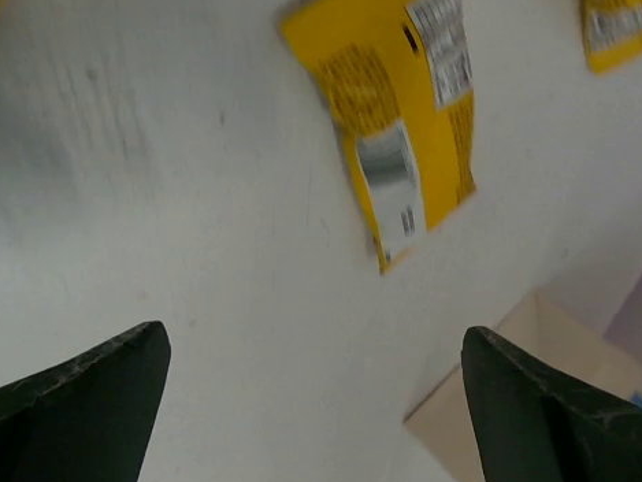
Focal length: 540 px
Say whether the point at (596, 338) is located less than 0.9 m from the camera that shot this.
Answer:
yes
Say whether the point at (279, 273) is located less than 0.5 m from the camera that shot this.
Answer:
yes
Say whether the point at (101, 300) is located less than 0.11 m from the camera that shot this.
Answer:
no
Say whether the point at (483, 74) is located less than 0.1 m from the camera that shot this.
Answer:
no
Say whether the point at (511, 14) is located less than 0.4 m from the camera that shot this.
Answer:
yes
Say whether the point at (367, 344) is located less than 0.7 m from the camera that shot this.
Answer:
yes
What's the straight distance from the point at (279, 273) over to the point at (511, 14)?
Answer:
~0.149 m
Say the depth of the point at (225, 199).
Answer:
~0.207 m
